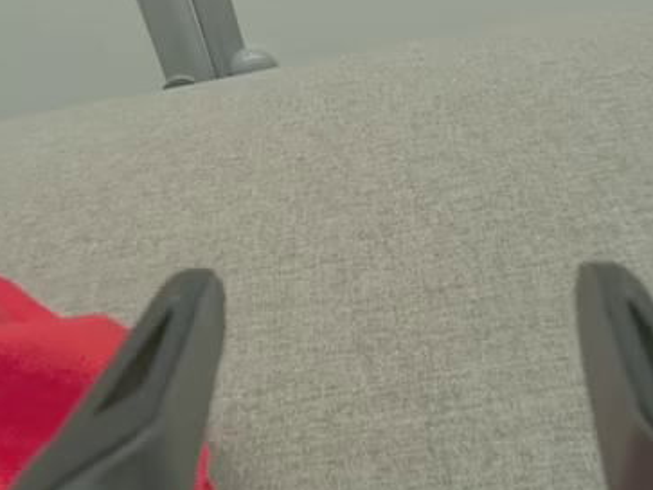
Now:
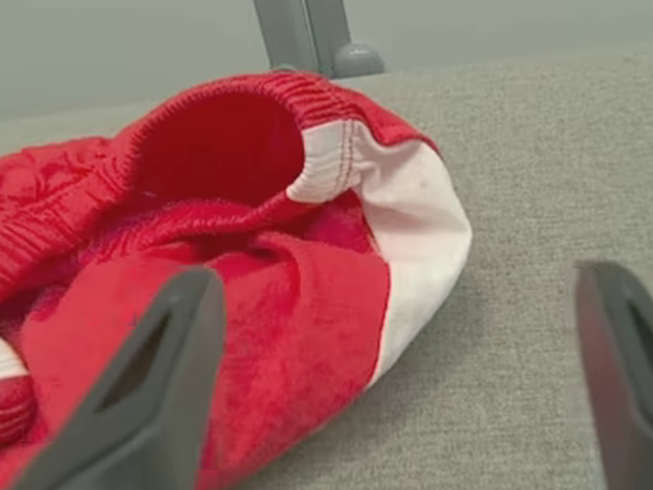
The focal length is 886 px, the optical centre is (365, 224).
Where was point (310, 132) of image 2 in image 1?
moved
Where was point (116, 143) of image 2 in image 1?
moved
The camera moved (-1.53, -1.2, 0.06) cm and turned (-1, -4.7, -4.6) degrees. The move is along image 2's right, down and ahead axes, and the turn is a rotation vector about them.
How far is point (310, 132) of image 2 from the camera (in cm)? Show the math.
Same point in image 1: it moved, so can't triangulate
Depth by eye ≈ 22.3 cm
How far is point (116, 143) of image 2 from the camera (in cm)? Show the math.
Same point in image 1: it moved, so can't triangulate
Depth by eye ≈ 25.9 cm
